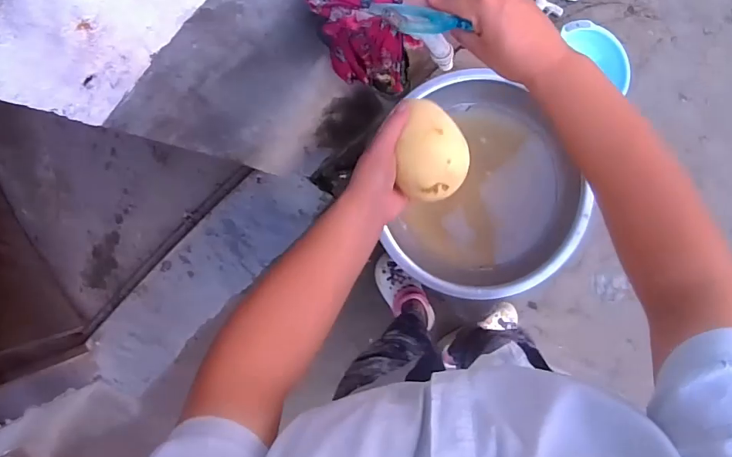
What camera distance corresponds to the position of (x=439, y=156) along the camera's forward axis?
473 mm

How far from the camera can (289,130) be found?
84.4 centimetres

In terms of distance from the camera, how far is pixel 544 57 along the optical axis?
1.078 ft

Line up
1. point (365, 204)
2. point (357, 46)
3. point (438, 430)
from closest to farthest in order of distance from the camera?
point (438, 430), point (365, 204), point (357, 46)

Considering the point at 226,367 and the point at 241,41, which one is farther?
the point at 241,41

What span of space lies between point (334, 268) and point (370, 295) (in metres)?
0.94

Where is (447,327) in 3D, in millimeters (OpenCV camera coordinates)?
(234, 292, 1354)

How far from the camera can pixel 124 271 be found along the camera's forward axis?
1.41 m

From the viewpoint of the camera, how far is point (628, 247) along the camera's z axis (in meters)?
0.29

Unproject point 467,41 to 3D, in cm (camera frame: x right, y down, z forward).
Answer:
(8.6, -15.7, 37.1)

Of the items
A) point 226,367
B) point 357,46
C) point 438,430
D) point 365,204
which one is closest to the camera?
point 438,430

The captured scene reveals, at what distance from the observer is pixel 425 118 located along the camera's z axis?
0.48 metres

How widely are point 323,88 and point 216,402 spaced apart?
578mm

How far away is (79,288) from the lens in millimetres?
1421

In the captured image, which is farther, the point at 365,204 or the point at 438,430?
the point at 365,204

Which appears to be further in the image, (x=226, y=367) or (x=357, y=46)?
(x=357, y=46)

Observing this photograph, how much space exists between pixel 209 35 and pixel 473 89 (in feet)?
1.76

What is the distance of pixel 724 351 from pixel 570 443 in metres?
0.10

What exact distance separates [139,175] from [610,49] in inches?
58.42

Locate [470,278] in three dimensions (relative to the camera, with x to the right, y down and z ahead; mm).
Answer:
(196, 96, 879)

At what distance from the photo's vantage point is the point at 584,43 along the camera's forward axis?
1148mm

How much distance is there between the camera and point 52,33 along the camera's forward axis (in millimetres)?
263

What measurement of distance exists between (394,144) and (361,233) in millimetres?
100
